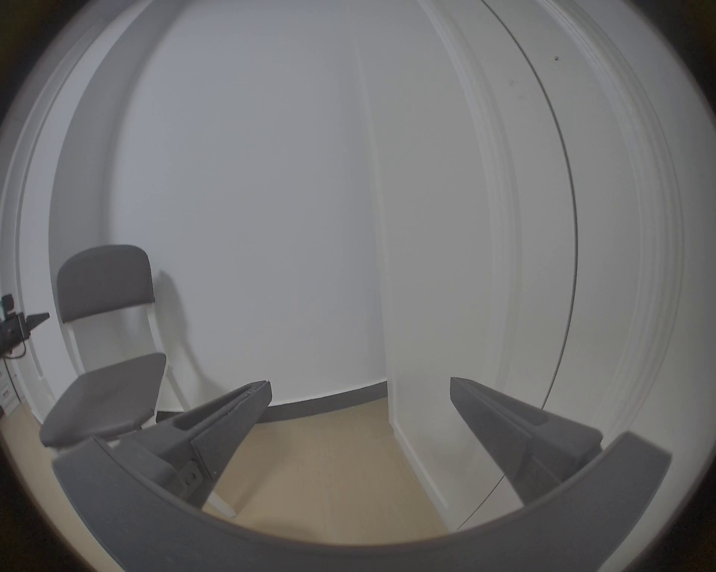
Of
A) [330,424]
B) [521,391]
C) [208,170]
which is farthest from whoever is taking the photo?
[330,424]

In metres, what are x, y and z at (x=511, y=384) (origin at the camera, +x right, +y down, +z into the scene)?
(0.147, 0.095, 0.144)

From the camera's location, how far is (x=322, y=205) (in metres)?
0.608

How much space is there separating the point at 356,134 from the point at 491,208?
0.661m

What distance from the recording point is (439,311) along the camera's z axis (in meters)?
0.253

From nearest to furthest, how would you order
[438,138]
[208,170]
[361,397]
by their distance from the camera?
[438,138]
[208,170]
[361,397]

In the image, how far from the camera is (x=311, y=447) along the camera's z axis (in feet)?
1.848

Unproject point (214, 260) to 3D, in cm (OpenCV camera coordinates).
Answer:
(-47.5, -8.7, 54.5)

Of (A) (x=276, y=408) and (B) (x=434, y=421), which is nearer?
(B) (x=434, y=421)

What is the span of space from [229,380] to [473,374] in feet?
2.645

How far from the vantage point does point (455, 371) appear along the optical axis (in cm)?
22.8

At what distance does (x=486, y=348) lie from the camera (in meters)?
0.177

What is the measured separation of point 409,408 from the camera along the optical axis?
15.07 inches

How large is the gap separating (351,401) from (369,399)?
80mm

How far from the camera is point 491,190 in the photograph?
0.143 m

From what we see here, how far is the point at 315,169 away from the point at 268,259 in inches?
13.30

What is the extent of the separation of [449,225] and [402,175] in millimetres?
137

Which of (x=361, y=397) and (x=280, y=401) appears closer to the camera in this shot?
(x=280, y=401)

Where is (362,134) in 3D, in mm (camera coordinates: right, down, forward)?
(15, -550, 590)

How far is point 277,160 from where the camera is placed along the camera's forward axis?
54.2 cm

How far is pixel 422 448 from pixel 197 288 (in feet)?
2.619

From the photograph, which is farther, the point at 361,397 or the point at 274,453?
the point at 361,397

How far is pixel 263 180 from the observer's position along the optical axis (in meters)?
0.543
